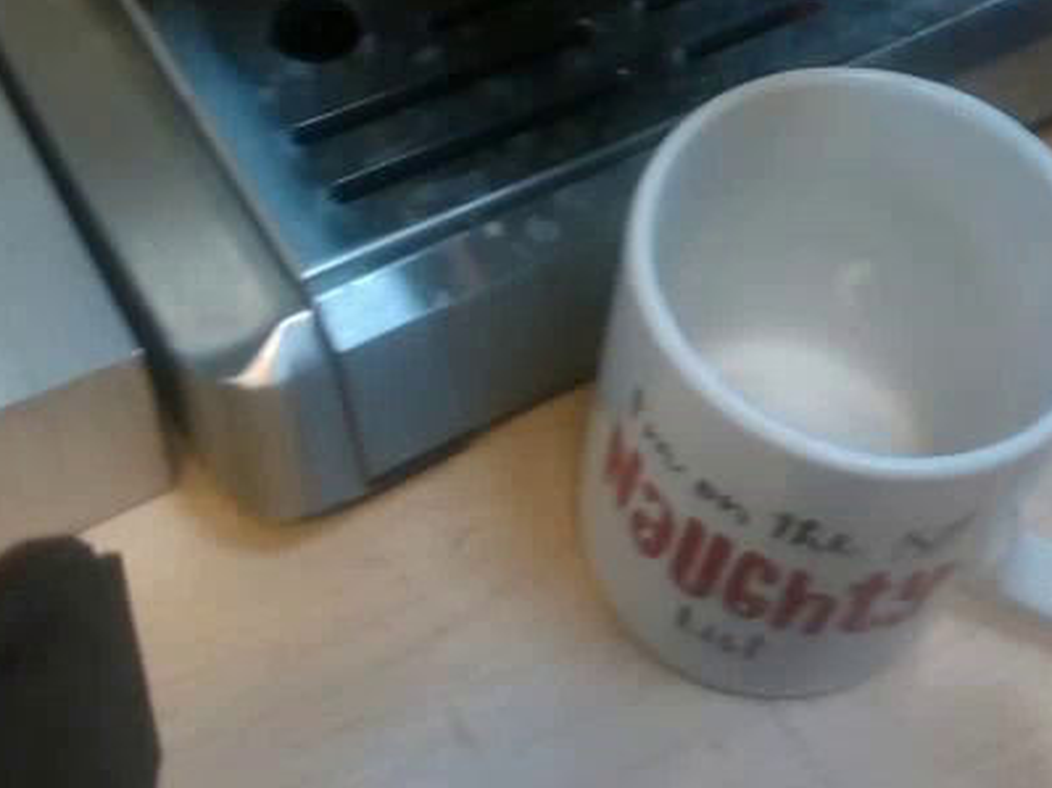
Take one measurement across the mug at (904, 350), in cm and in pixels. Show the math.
Real size ~ 8.8 cm
Edges: (847, 70), (951, 574)
Size in pixels = sqrt((951 - 847)**2 + (574 - 70)**2) = 515 px
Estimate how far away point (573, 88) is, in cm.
31.7
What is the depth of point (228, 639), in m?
0.299
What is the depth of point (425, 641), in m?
0.305
